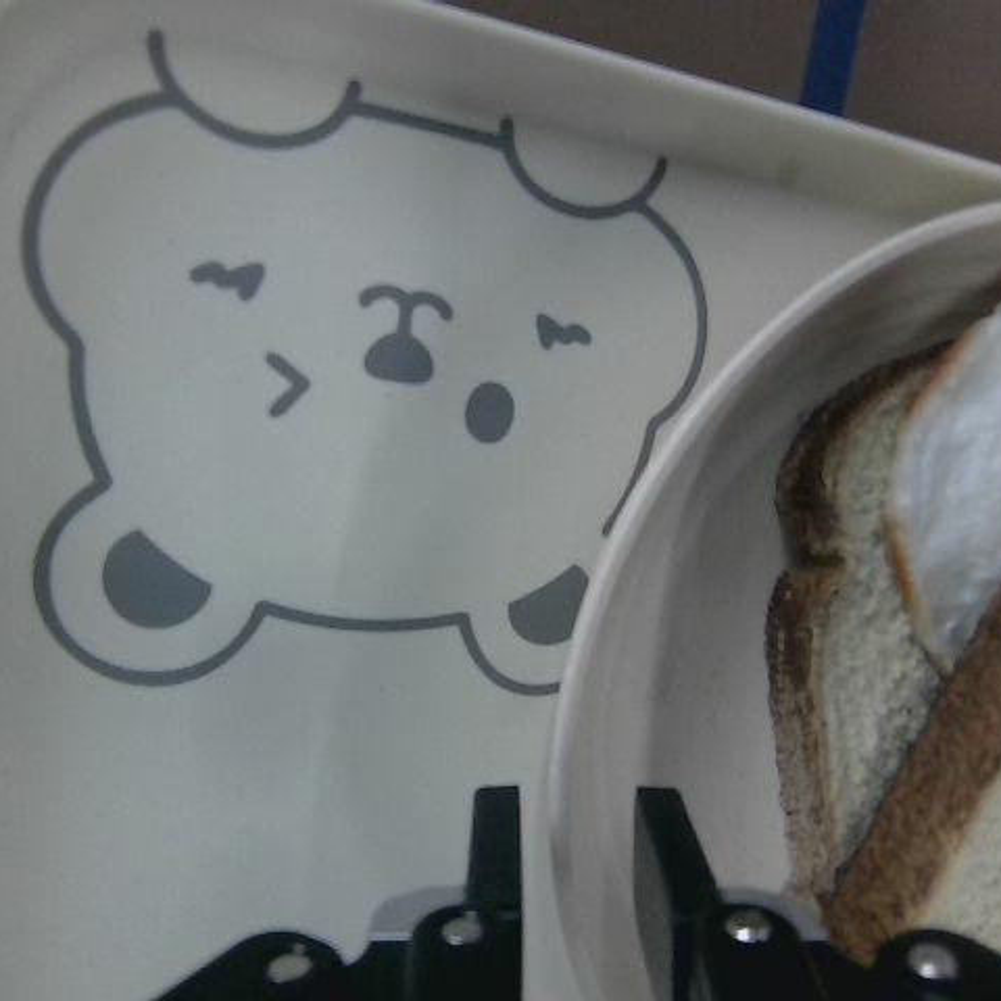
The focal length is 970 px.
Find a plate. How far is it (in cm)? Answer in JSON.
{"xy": [666, 707], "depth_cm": 18.5}
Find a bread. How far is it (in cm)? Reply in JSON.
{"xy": [845, 720], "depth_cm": 18.0}
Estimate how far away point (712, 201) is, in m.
0.181
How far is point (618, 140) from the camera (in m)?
0.172
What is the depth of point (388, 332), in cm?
16.4
